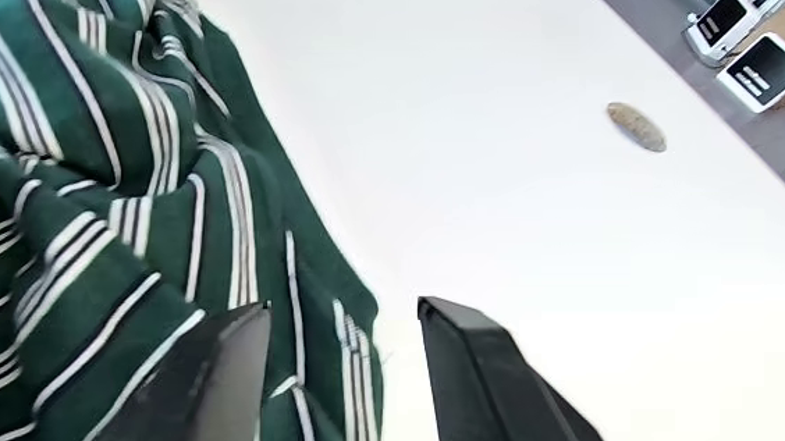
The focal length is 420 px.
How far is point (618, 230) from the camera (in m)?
0.263
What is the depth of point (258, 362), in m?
0.093
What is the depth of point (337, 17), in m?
0.286
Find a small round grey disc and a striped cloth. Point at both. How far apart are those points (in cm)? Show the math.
Small round grey disc: pixel (643, 132), depth ≈ 32.9 cm
Striped cloth: pixel (52, 39), depth ≈ 15.7 cm
Gap in the image plane ≈ 33.6 cm
Depth gap = 32.9 − 15.7 = 17.2 cm
Straight-line distance = √(gap in the image plane² + depth gap²) = √(33.6² + 17.2²) = 37.7 cm
